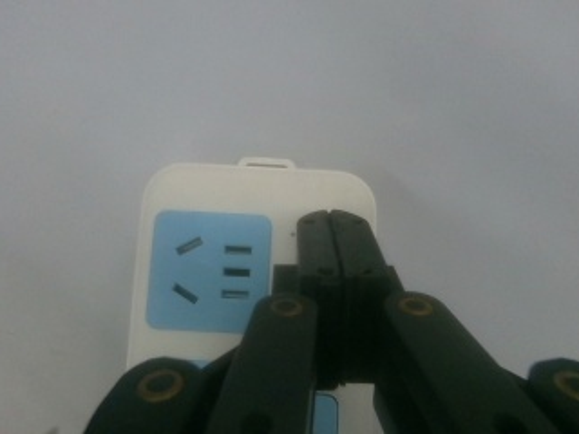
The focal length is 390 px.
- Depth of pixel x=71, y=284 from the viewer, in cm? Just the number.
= 14.2
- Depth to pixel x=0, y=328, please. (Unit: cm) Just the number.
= 13.9
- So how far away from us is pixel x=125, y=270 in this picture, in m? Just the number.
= 0.143
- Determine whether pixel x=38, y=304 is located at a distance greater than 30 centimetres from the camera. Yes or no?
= no
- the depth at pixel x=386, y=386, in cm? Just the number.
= 7.4
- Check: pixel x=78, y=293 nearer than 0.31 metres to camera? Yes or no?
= yes
